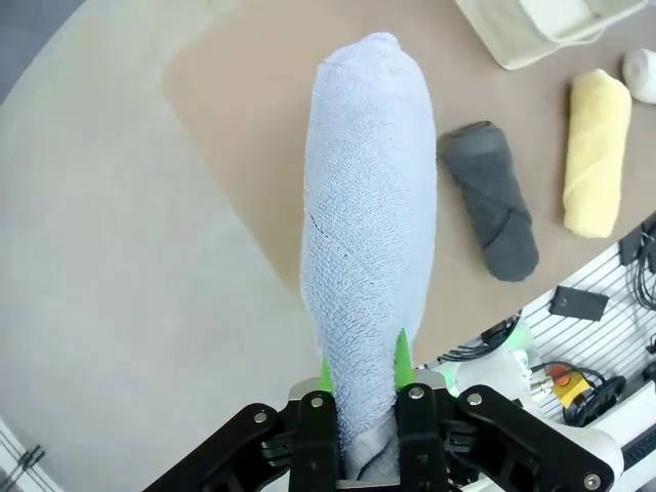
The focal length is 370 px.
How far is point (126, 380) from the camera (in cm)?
168.5
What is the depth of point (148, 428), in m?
1.779
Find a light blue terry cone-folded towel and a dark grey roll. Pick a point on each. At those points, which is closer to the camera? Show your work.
Light blue terry cone-folded towel: at (370, 151), depth ≈ 15.4 cm
Dark grey roll: at (477, 156), depth ≈ 39.4 cm
Compare the depths: 15.4 < 39.4
Closer to the camera: light blue terry cone-folded towel
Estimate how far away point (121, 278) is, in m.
1.513
